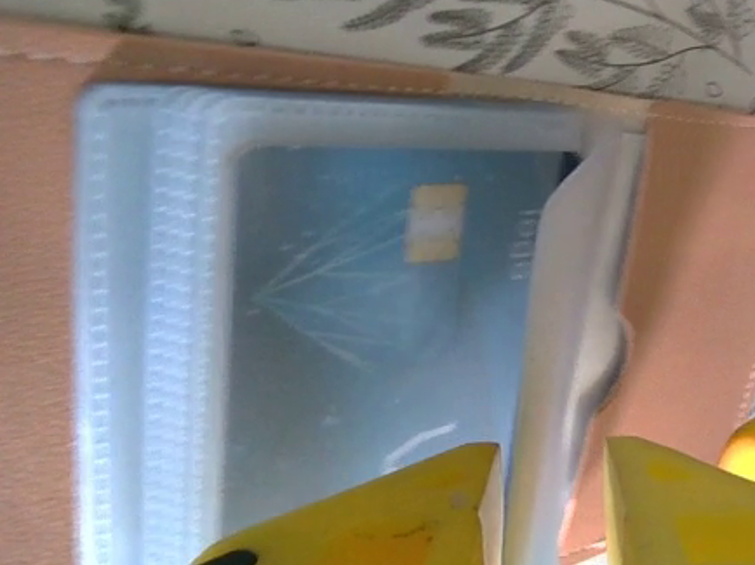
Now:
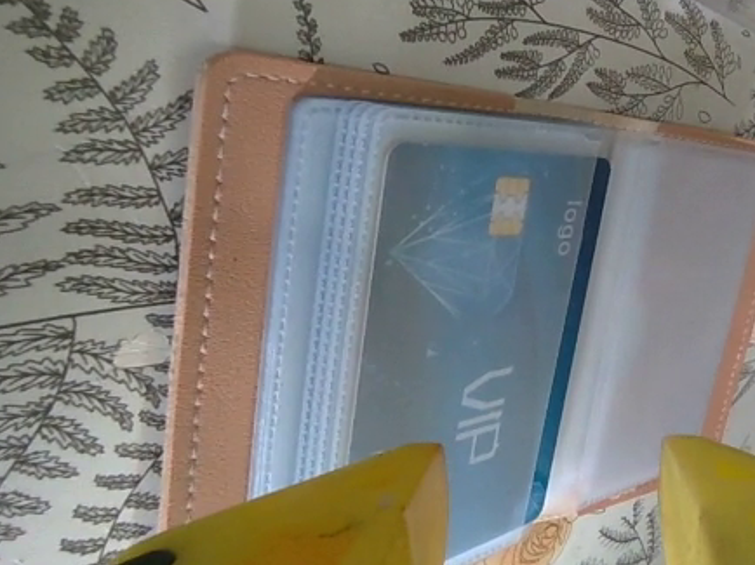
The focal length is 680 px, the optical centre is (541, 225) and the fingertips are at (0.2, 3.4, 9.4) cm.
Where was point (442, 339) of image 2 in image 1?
[347, 402]
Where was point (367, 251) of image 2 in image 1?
[217, 299]
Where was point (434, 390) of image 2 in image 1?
[341, 464]
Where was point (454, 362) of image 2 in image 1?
[368, 427]
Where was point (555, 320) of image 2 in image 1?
[511, 361]
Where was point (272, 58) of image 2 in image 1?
[40, 26]
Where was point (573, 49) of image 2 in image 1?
[535, 6]
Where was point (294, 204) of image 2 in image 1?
[97, 238]
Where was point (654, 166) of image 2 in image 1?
[641, 157]
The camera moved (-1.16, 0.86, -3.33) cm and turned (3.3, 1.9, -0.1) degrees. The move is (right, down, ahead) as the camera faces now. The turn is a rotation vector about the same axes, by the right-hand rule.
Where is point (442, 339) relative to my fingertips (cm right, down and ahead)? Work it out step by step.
Same point in image 1: (347, 402)
Lens distortion: small
Without the rotation = (347, 402) rotated by (-3.3, -1.9, 0.1) degrees = (318, 446)
Parallax in x = 318 − 442 = -124 px
Pixels from centre = 318 − 541 = -223 px
Depth = (focal length × move right − pixels from centre × move ahead) / parallax = (680 × (-1.16) − (-223) × (-3.33)) / (-124) = (-788.8 − 742.59) / (-124) = -1531.39 / (-124) = 12.3 cm
Right of the camera = (x − centre x) × depth / focal length = (442 − 541) × 12.3 / 680 = -1.8 cm
Down from the camera = (y − centre y) × depth / focal length = (339 − 225) × 12.3 / 680 = 2.1 cm
From the fingertips = (right, down, depth) − fingertips = (-1.8, 2.1, 12.3) − (0.2, 3.4, 9.4) = (-2.0, -1.3, 2.9) cm
Between the fingers? no
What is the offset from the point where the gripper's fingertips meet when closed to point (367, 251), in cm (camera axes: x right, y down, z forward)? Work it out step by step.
Same point in image 1: (217, 299)
Lens distortion: small
Without the rotation = (217, 299) rotated by (-3.3, -1.9, 0.1) degrees = (186, 340)
Parallax in x = 186 − 367 = -181 px
Pixels from centre = 186 − 541 = -355 px
Depth = (focal length × move right − pixels from centre × move ahead) / parallax = (680 × (-1.16) − (-355) × (-3.33)) / (-181) = (-788.8 − 1182.15) / (-181) = -1970.95 / (-181) = 10.9 cm
Right of the camera = (x − centre x) × depth / focal length = (367 − 541) × 10.9 / 680 = -2.8 cm
Down from the camera = (y − centre y) × depth / focal length = (251 − 225) × 10.9 / 680 = 0.4 cm
From the fingertips = (right, down, depth) − fingertips = (-2.8, 0.4, 10.9) − (0.2, 3.4, 9.4) = (-3.0, -3.0, 1.5) cm
Between the fingers? no
